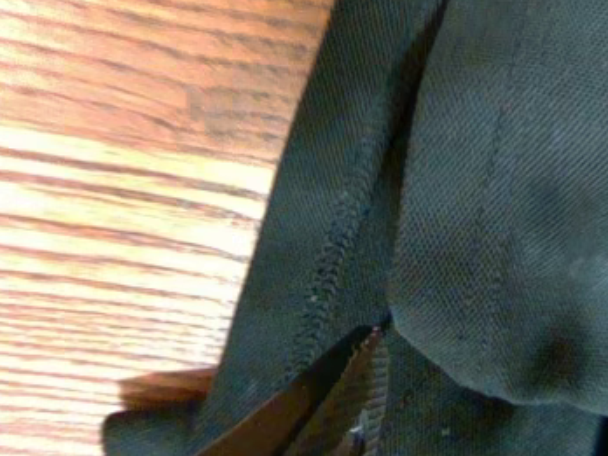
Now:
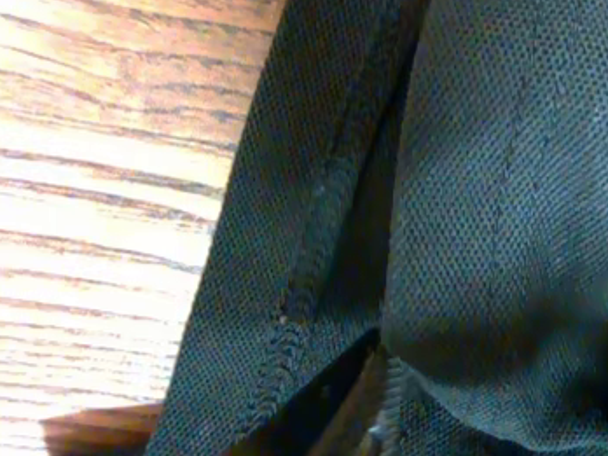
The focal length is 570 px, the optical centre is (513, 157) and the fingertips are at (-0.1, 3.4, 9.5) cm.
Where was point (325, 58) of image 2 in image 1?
[348, 91]
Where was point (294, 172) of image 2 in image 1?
[323, 181]
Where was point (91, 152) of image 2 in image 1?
[165, 166]
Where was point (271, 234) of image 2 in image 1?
[304, 230]
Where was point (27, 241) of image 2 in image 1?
[113, 236]
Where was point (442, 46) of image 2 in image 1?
[440, 81]
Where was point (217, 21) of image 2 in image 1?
[264, 63]
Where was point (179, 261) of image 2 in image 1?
[230, 251]
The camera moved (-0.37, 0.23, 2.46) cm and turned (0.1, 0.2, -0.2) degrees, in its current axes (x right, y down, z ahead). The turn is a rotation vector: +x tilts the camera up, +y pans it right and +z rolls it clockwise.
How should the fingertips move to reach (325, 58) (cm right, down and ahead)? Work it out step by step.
In image 1: (348, 91)
Lens distortion: small
Without the rotation = (348, 91) rotated by (-0.1, -0.2, 0.2) degrees = (346, 91)
Shift in y = 91 - 58 = 33 px
Pixels from centre = 91 - 157 = -66 px
Depth = (focal length · move down - pixels from centre · move ahead) / shift = (570 · 0.23 - (-66) · 2.46) / 33 = (131.1 - (-162.36)) / 33 = 293.46 / 33 = 8.9 cm
Right of the camera = (x - centre x) · depth / focal length = (325 - 513) · 8.9 / 570 = -2.9 cm
Down from the camera = (y - centre y) · depth / focal length = (58 - 157) · 8.9 / 570 = -1.5 cm
From the fingertips = (right, down, depth) - fingertips = (-2.9, -1.5, 8.9) - (-0.1, 3.4, 9.5) = (-2.8, -4.9, -0.6) cm
Between the fingers? no
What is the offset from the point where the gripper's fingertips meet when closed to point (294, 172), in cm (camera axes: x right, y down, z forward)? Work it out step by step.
In image 1: (323, 181)
Lens distortion: small
Without the rotation = (323, 181) rotated by (-0.1, -0.2, 0.2) degrees = (321, 181)
Shift in x = 321 - 294 = 27 px
Pixels from centre = 321 - 513 = -192 px
Depth = (focal length · move right - pixels from centre · move ahead) / shift = (570 · (-0.37) - (-192) · 2.46) / 27 = (-210.9 - (-472.32)) / 27 = 261.42 / 27 = 9.7 cm
Right of the camera = (x - centre x) · depth / focal length = (294 - 513) · 9.7 / 570 = -3.7 cm
Down from the camera = (y - centre y) · depth / focal length = (172 - 157) · 9.7 / 570 = 0.3 cm
From the fingertips = (right, down, depth) - fingertips = (-3.7, 0.3, 9.7) - (-0.1, 3.4, 9.5) = (-3.6, -3.1, 0.2) cm
Between the fingers? no
